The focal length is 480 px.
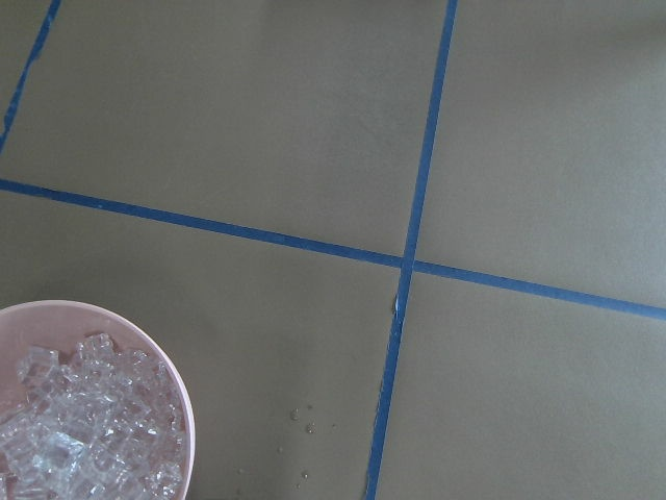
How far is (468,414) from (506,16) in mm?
402

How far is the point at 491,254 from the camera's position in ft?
1.462

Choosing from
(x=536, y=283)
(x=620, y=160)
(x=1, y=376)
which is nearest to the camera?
(x=1, y=376)

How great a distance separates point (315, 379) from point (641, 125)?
40.6 centimetres

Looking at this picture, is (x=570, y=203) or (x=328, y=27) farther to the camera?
(x=328, y=27)

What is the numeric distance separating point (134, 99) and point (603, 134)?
0.464 meters

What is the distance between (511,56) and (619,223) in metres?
0.198

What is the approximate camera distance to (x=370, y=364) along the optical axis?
420 millimetres

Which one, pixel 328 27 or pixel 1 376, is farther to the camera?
pixel 328 27

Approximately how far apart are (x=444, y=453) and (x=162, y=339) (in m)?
0.261

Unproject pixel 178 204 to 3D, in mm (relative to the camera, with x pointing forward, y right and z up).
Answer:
(449, -145, 41)

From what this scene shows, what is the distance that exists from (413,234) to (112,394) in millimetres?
286

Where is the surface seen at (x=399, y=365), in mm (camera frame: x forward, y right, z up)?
(421, 57, -102)

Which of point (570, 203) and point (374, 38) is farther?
point (374, 38)

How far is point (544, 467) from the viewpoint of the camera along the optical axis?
1.328 feet

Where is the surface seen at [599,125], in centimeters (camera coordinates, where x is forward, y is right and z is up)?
(47.8, 26.4, 12.2)

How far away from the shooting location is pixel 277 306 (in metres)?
0.430

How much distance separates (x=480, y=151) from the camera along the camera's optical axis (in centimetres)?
46.9

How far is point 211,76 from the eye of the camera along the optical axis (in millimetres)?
480

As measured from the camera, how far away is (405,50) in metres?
0.492

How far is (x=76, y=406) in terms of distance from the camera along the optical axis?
365 millimetres

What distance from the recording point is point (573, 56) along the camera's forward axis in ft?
1.626

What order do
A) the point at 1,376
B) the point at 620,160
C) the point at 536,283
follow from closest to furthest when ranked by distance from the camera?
the point at 1,376 < the point at 536,283 < the point at 620,160
